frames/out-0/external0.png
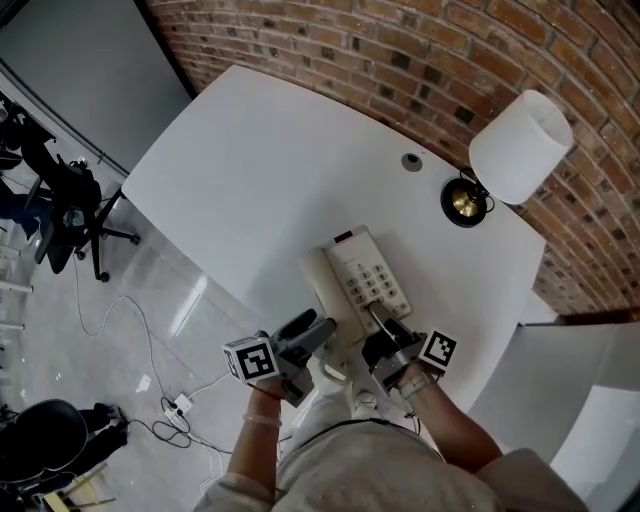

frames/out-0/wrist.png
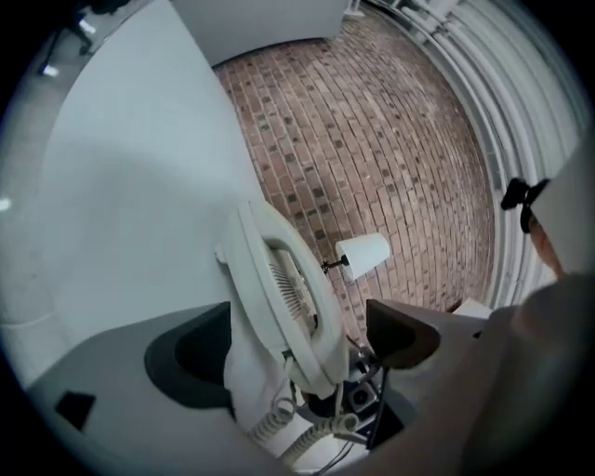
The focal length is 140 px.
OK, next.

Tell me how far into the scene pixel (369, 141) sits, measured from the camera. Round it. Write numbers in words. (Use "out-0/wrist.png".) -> fifty-five centimetres
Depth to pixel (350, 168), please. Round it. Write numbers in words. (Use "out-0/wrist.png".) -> fifty-seven centimetres
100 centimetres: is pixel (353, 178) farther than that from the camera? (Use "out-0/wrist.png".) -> no
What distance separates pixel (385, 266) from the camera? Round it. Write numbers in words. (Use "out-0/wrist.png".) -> sixty-four centimetres
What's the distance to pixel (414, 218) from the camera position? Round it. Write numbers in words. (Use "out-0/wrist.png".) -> sixty centimetres
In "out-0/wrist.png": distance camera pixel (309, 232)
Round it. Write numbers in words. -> sixty-one centimetres
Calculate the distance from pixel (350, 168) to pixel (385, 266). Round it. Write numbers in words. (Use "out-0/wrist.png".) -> fifty centimetres
